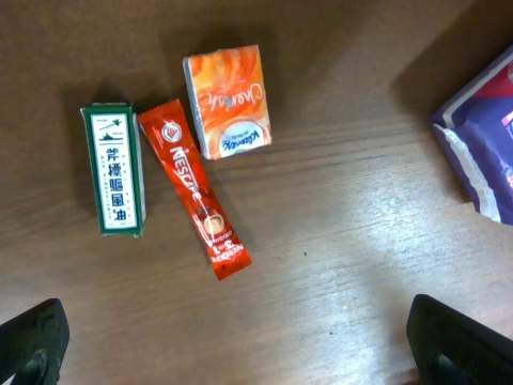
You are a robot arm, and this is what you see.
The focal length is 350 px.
**Question:** If the end effector should aim straight at the red packet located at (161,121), what in-plane move is needed? Round it.
**Answer:** 0.06 meters to the left and 0.01 meters up.

**Question:** How far is the small green carton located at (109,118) from the fingertips, broken down into sideways, up-down and forward-back? Round it.
**Answer:** The move is 0.09 meters to the left, 0.01 meters up and 0.16 meters forward.

**Question:** How far must I push the gripper forward so the fingertips line up with the red packet? Round it.
**Answer:** Roughly 0.19 meters ahead of the tips.

